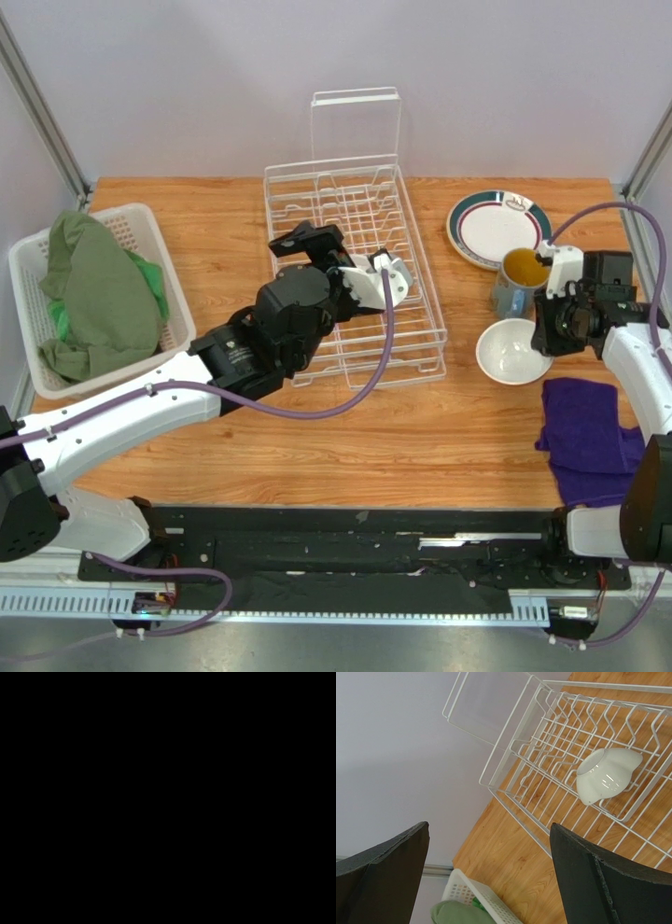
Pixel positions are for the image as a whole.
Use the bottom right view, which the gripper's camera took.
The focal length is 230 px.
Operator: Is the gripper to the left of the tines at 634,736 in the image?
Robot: Yes
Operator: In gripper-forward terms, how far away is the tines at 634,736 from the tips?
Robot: About 25.1 centimeters along the axis.
